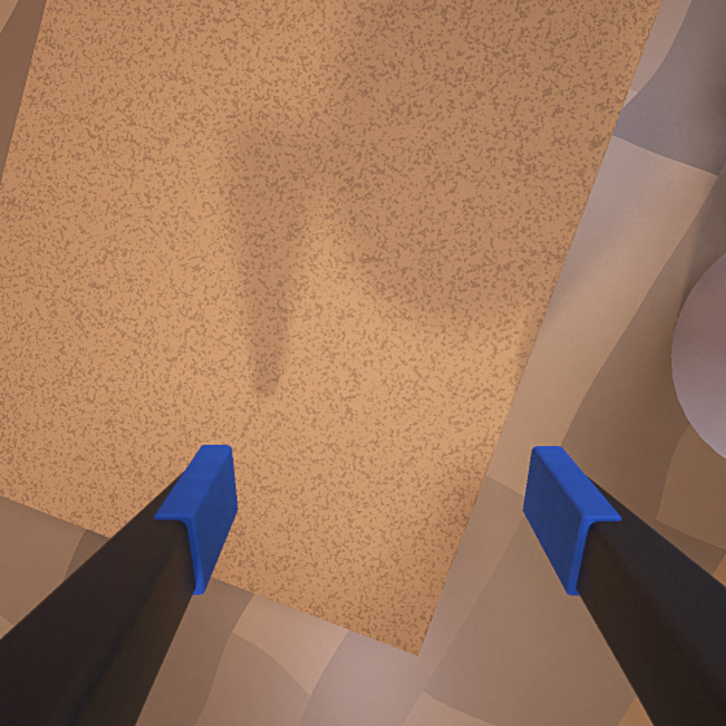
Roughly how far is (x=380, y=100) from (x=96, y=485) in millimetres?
158

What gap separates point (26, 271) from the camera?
0.497ft

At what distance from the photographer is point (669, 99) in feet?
0.50

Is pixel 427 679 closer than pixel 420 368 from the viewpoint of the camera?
No

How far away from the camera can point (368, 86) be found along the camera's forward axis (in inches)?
5.42

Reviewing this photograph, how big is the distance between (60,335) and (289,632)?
140 mm

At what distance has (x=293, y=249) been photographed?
14.3 centimetres

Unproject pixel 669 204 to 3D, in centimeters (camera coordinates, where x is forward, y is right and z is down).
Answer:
(15.4, 10.6, -5.5)

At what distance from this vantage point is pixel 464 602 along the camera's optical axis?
170 millimetres

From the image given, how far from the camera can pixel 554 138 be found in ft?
0.44

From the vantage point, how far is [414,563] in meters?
0.15

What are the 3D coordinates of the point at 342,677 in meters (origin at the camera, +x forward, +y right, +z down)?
(0.176, -0.008, 0.124)

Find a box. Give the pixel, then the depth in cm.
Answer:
(296,267), 14.3 cm

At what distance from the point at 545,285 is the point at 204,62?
0.13 m

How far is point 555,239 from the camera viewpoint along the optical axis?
0.445 ft

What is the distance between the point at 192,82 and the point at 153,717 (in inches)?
9.55
